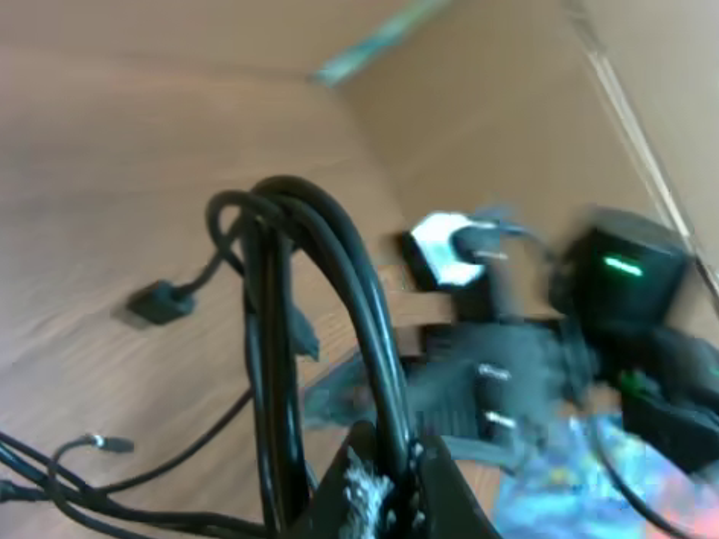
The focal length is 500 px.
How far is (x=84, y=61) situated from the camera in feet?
1.783

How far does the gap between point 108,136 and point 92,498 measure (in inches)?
13.52

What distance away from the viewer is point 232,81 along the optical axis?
29.11 inches

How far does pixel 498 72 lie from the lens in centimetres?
86.8

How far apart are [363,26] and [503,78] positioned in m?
0.261

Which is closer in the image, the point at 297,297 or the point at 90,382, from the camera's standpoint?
the point at 90,382

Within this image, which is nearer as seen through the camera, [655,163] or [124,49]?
[124,49]

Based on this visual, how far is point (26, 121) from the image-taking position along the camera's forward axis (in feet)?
1.524

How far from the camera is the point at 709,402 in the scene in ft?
0.918

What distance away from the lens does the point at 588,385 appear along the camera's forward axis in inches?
12.07

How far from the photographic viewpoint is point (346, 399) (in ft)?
0.906

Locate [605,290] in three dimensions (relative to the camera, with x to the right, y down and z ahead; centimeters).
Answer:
(14.9, 1.2, 28.7)

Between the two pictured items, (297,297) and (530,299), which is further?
(530,299)

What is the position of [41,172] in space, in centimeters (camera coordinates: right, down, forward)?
(-27.4, -8.4, 45.3)

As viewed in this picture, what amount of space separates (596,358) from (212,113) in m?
0.568

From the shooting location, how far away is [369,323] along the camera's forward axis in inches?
3.34

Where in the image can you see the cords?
(355, 287)

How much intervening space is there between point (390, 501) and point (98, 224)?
472mm
